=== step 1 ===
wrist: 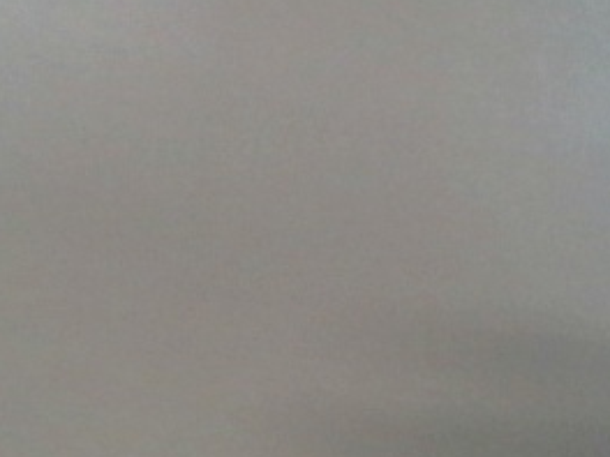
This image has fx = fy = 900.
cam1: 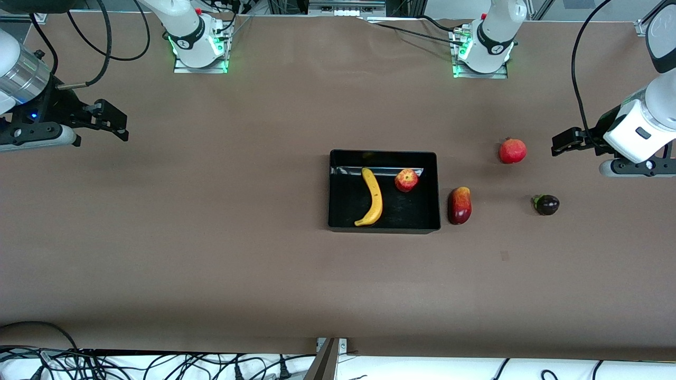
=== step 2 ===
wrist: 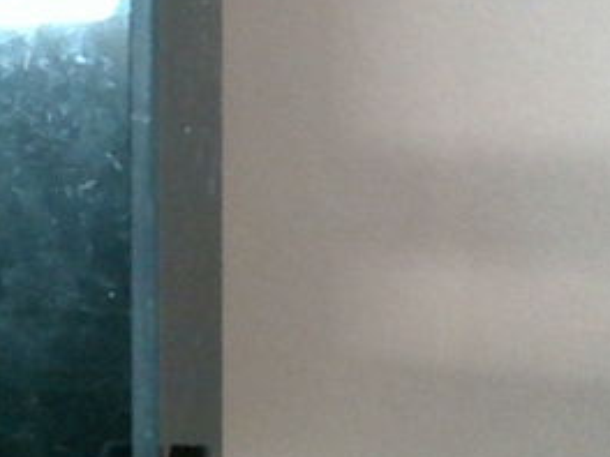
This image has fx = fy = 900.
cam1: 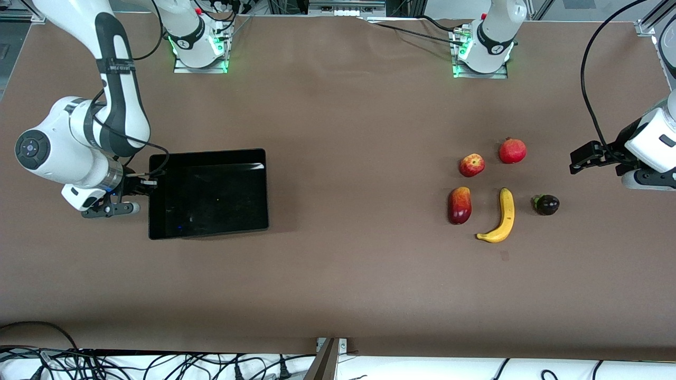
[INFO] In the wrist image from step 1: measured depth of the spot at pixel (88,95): 561 millimeters
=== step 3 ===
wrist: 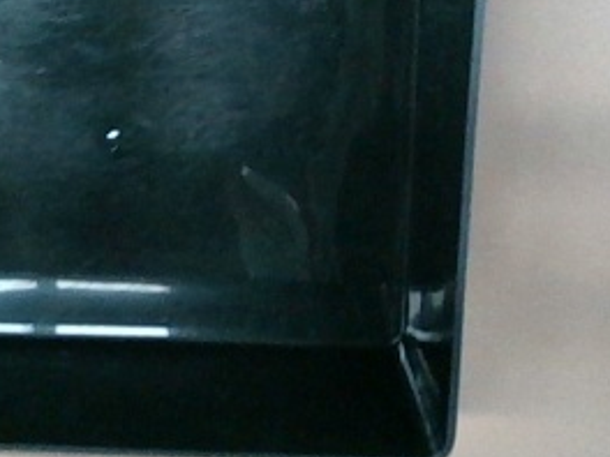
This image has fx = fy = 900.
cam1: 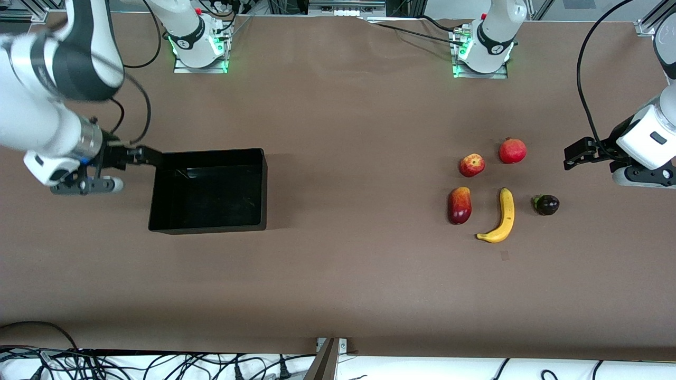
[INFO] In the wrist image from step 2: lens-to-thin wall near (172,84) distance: 137 millimeters
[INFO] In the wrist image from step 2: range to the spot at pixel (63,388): 249 millimeters
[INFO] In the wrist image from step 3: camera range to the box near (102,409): 395 millimeters
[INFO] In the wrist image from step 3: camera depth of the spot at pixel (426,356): 408 millimeters
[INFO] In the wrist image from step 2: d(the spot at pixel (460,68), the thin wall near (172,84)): 133 millimeters
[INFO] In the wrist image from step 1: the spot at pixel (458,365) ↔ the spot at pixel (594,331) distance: 91 millimeters
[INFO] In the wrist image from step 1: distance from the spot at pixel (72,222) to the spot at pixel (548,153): 309 millimeters
